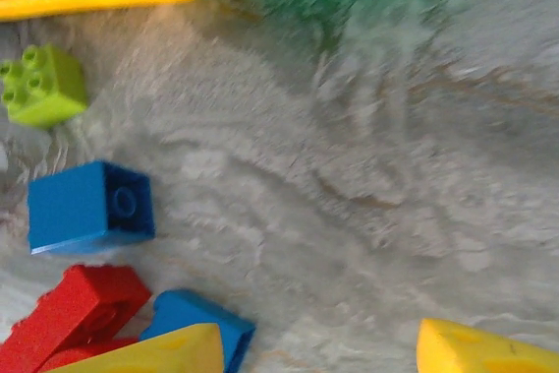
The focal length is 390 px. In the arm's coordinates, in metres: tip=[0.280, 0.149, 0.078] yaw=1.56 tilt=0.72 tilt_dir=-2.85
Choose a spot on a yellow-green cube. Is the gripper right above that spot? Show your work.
Yellow-green cube: at (41, 84)
Spot straight below the gripper: (359, 318)
Error right in the picture ≈ -0.146 m
Error up in the picture ≈ 0.110 m
Picture right, in the arm's axes = (cos(yaw), sin(yaw)) = (cos(1.56), sin(1.56)) = (0.011, 1.000)
Picture up, in the arm's axes = (-sin(yaw), cos(yaw)) = (-1.000, 0.011)
Move = error right × picture right + error up × picture up = -0.146 × (0.011, 1.000) + 0.110 × (-1.000, 0.011) = (-0.112, -0.145) m
Target = tip + move = (0.280, 0.149) + (-0.112, -0.145) = (0.168, 0.004) m
Length of the move = √((-0.112)² + (-0.145)²) = 0.183 m
Lined up (within 0.02 m)? 0.183 ≥ 0.02, so no
